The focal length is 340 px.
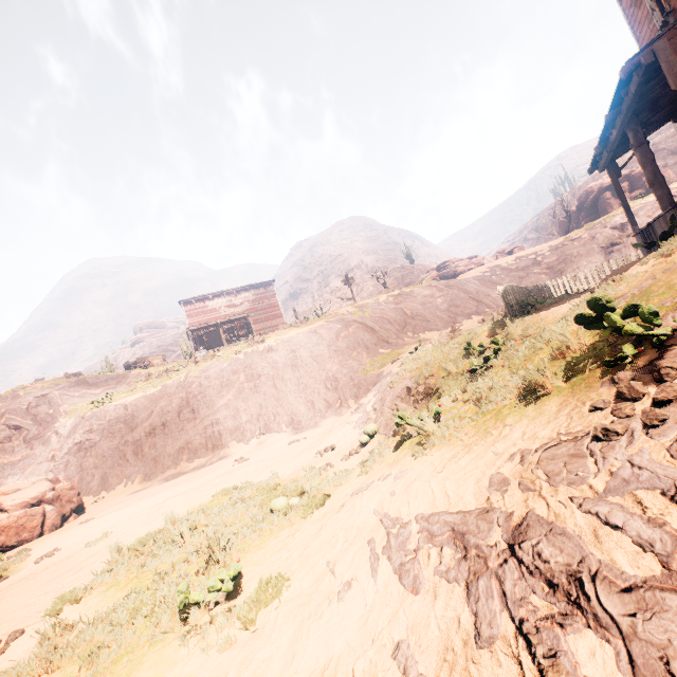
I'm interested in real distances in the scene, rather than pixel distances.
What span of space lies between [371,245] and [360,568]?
234 ft

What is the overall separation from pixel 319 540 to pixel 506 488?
8.10 feet

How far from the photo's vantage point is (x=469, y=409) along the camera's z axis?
191 inches

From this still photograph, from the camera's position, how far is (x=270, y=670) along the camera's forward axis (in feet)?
9.22

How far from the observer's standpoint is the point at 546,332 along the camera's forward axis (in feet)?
17.6

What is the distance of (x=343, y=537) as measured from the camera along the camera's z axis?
12.7 ft

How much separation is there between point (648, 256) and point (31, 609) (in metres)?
11.7

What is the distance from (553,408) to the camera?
330 centimetres

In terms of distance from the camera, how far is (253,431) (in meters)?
17.3

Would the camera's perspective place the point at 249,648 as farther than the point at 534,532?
Yes

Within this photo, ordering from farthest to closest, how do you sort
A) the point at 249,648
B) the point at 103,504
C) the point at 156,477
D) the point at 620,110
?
the point at 156,477 → the point at 103,504 → the point at 620,110 → the point at 249,648

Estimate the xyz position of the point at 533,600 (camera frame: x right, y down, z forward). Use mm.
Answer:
(1138, 1527, 1975)

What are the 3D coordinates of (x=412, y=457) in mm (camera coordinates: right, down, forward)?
(1016, 1645, 4680)

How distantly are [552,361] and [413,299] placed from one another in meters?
20.8

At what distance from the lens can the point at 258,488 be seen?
831cm

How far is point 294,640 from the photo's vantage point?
305 cm

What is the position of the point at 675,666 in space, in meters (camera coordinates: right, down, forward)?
(1.46, 1.43, 1.47)

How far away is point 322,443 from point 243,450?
6.71 meters

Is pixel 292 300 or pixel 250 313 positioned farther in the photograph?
pixel 292 300

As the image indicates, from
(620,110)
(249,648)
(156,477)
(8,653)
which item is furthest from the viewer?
(156,477)

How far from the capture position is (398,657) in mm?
2414

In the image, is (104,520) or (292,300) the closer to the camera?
(104,520)

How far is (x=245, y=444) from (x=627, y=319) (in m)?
15.8
